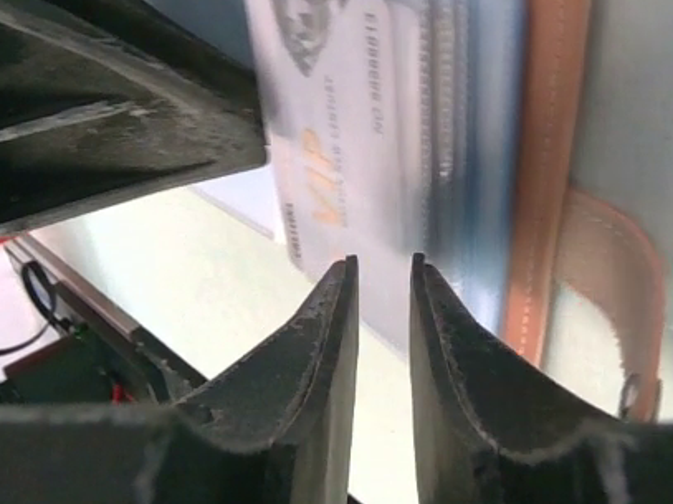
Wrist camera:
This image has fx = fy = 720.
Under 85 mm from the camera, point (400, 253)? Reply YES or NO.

NO

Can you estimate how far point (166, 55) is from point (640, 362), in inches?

About 5.4 in, straight-line.

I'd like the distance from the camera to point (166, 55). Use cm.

About 18.6 cm.

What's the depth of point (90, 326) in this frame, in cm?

It's about 50.8 cm away.

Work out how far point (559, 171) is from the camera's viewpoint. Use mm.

Looks like 126 mm.

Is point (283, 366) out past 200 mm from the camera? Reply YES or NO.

NO

